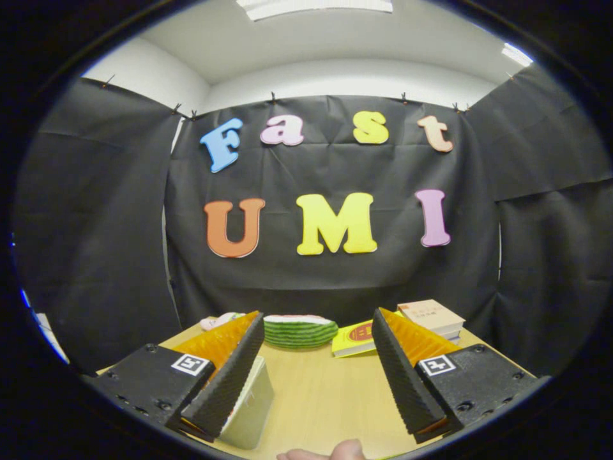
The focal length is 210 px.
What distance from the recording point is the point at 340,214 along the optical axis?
883 mm

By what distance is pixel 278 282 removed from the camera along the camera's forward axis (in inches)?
34.84

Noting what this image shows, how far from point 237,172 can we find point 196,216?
332mm

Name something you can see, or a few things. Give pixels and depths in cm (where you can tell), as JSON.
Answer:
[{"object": "book", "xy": [431, 317], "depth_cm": 52.5}, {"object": "pale box", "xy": [249, 402]}, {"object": "flat yellow packet", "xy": [354, 338], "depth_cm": 58.3}]

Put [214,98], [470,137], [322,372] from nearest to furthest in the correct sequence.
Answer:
1. [322,372]
2. [470,137]
3. [214,98]

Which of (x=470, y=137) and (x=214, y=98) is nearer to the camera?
(x=470, y=137)

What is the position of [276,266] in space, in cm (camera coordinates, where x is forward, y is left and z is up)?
(89.7, 13.6, -18.6)

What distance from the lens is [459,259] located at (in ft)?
2.609

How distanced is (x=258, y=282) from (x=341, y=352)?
51.7 cm

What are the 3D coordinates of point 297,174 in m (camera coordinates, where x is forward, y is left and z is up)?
(0.920, 0.045, 0.292)

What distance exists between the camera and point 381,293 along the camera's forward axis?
819mm

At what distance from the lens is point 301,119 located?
0.939 m

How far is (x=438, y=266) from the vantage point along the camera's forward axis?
2.647 feet

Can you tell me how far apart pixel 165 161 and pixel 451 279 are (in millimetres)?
1703

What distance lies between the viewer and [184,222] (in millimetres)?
941

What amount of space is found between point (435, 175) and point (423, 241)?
0.385 meters

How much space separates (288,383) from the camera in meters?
0.416
